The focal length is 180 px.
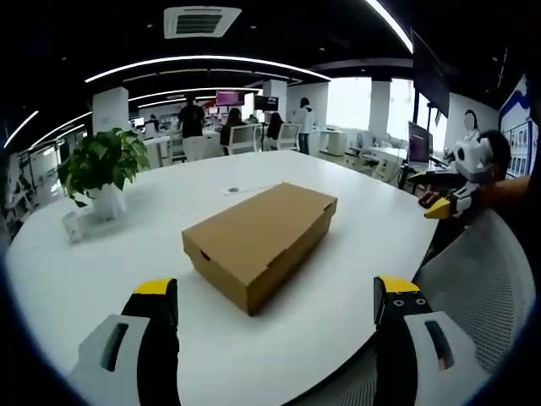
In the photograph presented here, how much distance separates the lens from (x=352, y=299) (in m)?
0.253

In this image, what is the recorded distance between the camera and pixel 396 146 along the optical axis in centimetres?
372.3

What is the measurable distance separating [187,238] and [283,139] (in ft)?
10.569

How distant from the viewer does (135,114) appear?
14.113 ft

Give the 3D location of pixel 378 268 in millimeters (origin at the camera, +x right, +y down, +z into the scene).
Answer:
(213, 141, 312)

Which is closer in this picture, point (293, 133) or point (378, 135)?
point (293, 133)

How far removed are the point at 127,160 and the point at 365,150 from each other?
4265 mm

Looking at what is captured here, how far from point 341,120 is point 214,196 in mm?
5568

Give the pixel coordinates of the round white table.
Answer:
(101, 271)

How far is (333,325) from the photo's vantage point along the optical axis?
0.699 feet

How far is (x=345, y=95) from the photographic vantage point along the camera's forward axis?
15.165 feet

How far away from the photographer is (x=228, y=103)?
3.026 metres

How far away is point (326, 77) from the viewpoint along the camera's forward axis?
4738 millimetres

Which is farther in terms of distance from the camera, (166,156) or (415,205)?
(166,156)

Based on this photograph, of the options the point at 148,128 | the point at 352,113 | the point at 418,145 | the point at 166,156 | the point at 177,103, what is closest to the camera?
the point at 418,145

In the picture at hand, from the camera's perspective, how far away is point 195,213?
0.486 meters

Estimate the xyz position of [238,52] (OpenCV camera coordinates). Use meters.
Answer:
(-0.948, -3.752, 3.252)

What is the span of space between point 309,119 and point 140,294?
398.9 centimetres
